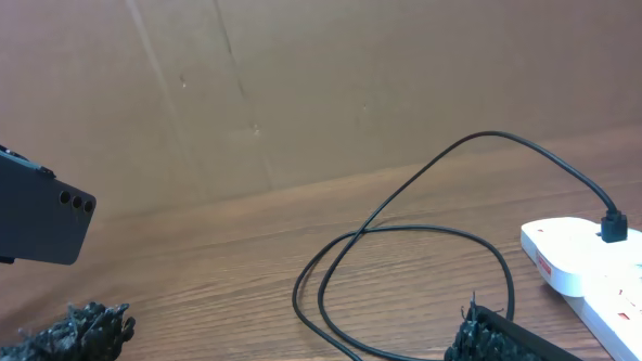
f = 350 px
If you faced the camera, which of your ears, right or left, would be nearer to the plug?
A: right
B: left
B: left
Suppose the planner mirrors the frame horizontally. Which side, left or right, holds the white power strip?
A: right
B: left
B: left
